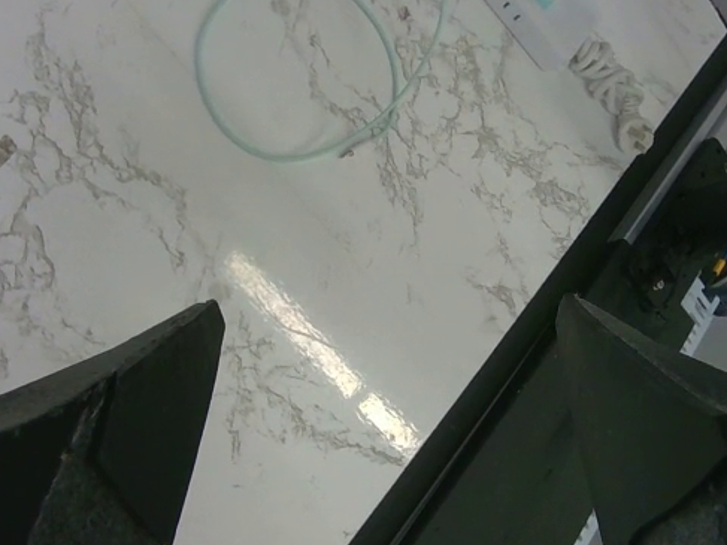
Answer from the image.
For my depth test, please say which of pixel 300,184 and pixel 636,188 is the farther object.
pixel 636,188

Need depth of pixel 30,347 from the camera.
approx. 0.308 metres

From the camera, how far is pixel 585,487?
approx. 0.448 metres

What's the depth of pixel 563,254 in this frame?
approx. 0.470 metres

How far is pixel 23,493 from me, looking through this camera?
approx. 0.074 metres

In this picture, how far from the camera is pixel 585,351?
approx. 0.126 metres

